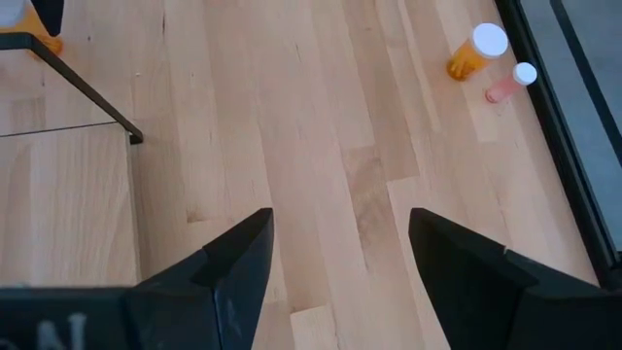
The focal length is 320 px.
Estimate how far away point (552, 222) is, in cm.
40.2
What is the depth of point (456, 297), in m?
0.078
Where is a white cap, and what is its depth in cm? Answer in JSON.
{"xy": [489, 38], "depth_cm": 37.5}
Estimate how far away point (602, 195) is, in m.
0.399
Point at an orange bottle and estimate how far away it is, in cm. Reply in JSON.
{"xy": [20, 19], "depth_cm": 32.3}
